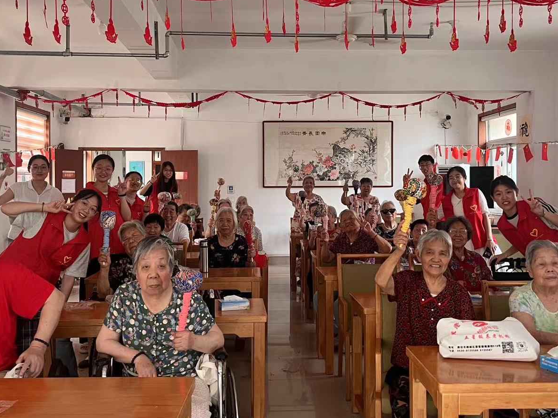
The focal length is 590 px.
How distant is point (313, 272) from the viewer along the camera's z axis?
19.2 ft

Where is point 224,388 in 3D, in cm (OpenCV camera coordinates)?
(-23, 77, 257)

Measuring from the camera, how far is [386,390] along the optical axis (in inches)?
106

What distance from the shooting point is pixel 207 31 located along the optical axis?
641 centimetres

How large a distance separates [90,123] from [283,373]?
26.0 feet

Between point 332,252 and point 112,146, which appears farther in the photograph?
point 112,146

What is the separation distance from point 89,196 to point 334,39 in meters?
3.83

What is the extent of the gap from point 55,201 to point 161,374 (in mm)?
1513

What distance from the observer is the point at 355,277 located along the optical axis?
3.86m

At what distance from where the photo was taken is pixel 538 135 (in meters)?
7.11

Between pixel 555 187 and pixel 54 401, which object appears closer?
pixel 54 401

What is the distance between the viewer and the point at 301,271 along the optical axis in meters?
6.81

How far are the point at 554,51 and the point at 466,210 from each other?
3.27 meters

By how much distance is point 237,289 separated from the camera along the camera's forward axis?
13.0 ft

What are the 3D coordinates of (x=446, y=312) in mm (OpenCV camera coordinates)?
(755, 468, 2669)

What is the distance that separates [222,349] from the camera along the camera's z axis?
8.56 ft

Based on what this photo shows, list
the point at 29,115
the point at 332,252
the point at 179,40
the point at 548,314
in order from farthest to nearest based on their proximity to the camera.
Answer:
the point at 29,115 → the point at 179,40 → the point at 332,252 → the point at 548,314

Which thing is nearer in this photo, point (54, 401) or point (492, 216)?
point (54, 401)

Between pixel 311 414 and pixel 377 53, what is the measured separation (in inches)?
188

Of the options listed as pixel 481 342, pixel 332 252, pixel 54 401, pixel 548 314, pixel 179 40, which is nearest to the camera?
pixel 54 401

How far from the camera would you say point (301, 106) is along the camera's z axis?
1057 centimetres

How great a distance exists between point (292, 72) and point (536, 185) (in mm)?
3317

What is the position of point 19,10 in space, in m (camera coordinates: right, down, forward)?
(-2.51, -1.92, 5.58)
